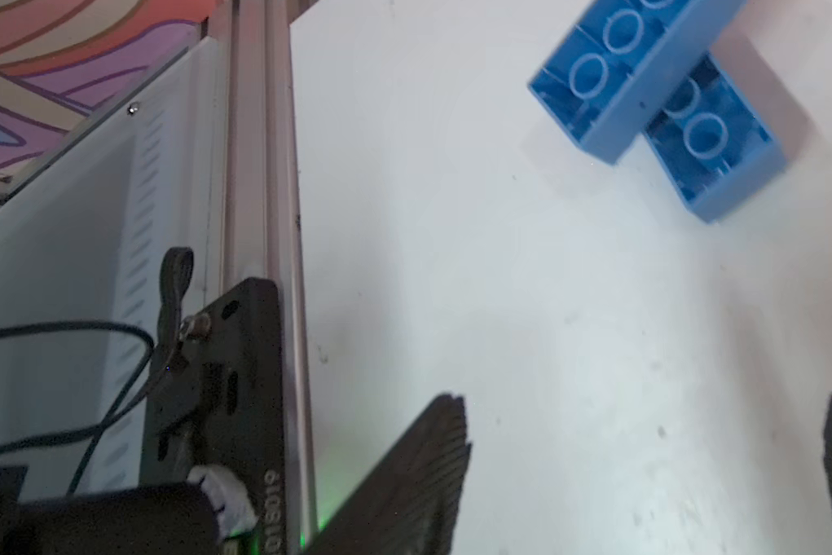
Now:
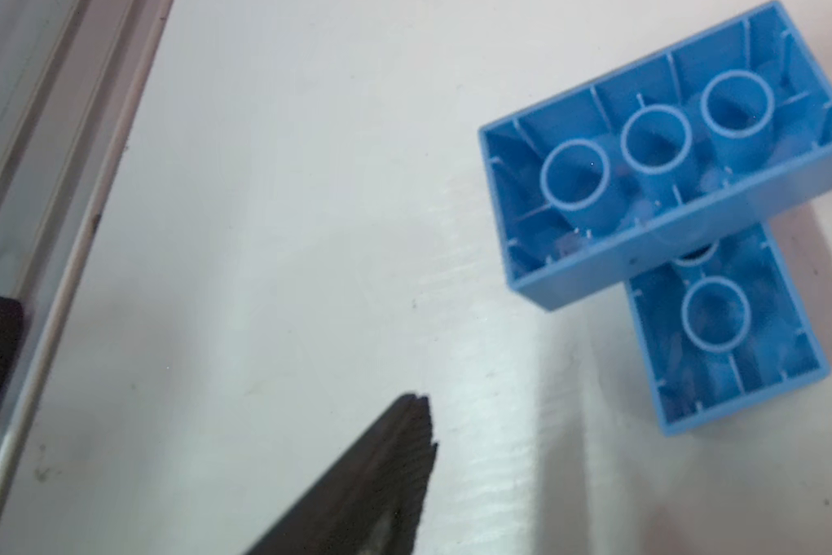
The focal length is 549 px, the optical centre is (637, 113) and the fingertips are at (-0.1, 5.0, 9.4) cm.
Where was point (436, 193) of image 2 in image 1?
[518, 135]
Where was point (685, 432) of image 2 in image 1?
[713, 218]
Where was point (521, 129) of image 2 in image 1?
[550, 72]
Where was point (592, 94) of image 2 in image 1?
[579, 30]
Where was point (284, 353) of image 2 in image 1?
[451, 248]
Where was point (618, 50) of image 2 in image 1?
out of view
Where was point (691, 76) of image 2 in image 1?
out of view
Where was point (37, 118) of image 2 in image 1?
[233, 178]
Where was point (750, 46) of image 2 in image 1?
out of view
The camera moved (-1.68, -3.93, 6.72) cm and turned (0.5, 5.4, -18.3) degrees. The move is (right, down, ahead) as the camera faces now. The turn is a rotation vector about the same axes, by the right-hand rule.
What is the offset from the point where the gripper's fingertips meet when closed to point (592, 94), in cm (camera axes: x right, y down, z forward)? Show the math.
In image 1: (579, 30)
Lens distortion: small, but non-square pixels can throw off triangulation
Depth by eye ≈ 11.3 cm
Right of the camera = (x − centre x) × depth ÷ focal length = (592 − 637) × 11.3 ÷ 549 = -0.9 cm
Down from the camera = (y − centre y) × depth ÷ focal length = (94 − 113) × 11.3 ÷ 549 = -0.4 cm
From the fingertips = (right, down, depth) − fingertips = (-0.9, -0.4, 11.3) − (-0.1, 5.0, 9.4) = (-0.8, -5.4, 1.9) cm
Between the fingers? no
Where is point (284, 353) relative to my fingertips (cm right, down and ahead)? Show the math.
In image 1: (451, 248)
Lens distortion: small
Without the rotation = (451, 248) rotated by (-0.5, -5.4, 18.3) degrees = (356, 182)
Shift in y = 182 − 353 = -171 px
Pixels from centre = 182 − 113 = 69 px
Depth = (focal length × move down − pixels from centre × move ahead) ÷ shift = (549 × (-3.93) − 69 × 6.72) ÷ (-171) = (-2157.57 − 463.68) ÷ (-171) = -2621.25 ÷ (-171) = 15.3 cm
Right of the camera ≈ -9.8 cm
Down from the camera ≈ 6.3 cm
From the fingertips = (right, down, depth) − fingertips = (-9.8, 6.3, 15.3) − (-0.1, 5.0, 9.4) = (-9.7, 1.3, 5.9) cm
Between the fingers? no
